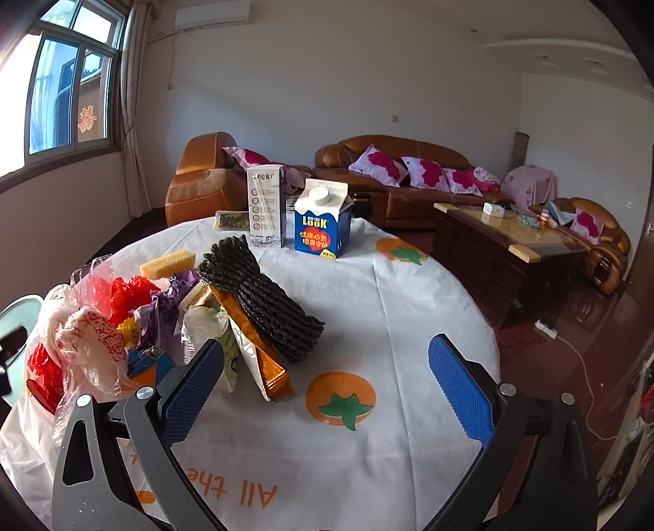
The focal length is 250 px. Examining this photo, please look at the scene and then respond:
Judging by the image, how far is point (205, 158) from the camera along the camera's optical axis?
1292mm

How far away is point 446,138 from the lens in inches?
108.24

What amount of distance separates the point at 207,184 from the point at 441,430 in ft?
4.417

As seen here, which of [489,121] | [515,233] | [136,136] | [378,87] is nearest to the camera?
[515,233]

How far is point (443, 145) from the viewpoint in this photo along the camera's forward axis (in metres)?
2.790

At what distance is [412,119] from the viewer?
8.492ft

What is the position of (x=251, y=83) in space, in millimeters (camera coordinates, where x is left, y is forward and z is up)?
(748, 2034, 1929)

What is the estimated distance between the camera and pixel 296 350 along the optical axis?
196mm

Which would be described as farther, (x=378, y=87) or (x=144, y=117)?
(x=378, y=87)

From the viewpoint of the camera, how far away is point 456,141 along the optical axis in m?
2.779

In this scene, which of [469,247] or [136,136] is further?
[136,136]

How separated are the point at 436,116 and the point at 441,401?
3468 mm

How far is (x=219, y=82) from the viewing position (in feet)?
6.337

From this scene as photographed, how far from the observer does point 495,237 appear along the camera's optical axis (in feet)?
3.549

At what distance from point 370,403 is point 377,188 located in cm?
195.7

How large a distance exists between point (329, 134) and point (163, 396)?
2.889 metres

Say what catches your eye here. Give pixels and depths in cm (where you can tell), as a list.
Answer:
- tabletop (409,327): 24.7 cm
- milk carton (323,221): 36.9 cm
- black foam net (261,302)

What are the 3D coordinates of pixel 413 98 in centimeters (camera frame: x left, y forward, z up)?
(-111.4, 245.0, 209.4)
